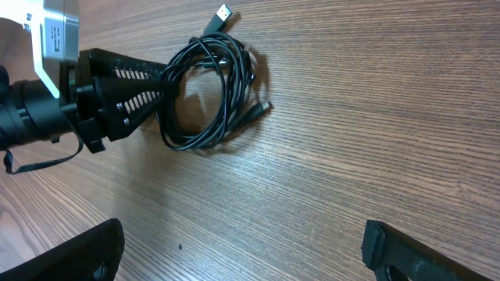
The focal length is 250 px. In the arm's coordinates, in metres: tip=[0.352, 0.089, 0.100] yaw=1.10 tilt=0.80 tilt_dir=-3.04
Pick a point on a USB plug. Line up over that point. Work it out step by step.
USB plug: at (216, 26)
Going straight down, the gripper lands at: (320, 214)
Offset right in the image ≈ -0.096 m
Offset up in the image ≈ 0.191 m
Image right, in the arm's axes = (cos(yaw), sin(yaw)) = (cos(1.10), sin(1.10)) = (0.454, 0.891)
Image up, in the arm's axes = (-sin(yaw), cos(yaw)) = (-0.891, 0.454)
Move = offset right × image right + offset up × image up = -0.096 × (0.454, 0.891) + 0.191 × (-0.891, 0.454) = (-0.214, 0.001) m
Goal = tip + move = (0.352, 0.089) + (-0.214, 0.001) = (0.138, 0.090) m
Length of the move = √((-0.214)² + 0.001²) = 0.214 m
Lined up already (within 0.02 m)? 0.214 ≥ 0.02, so no
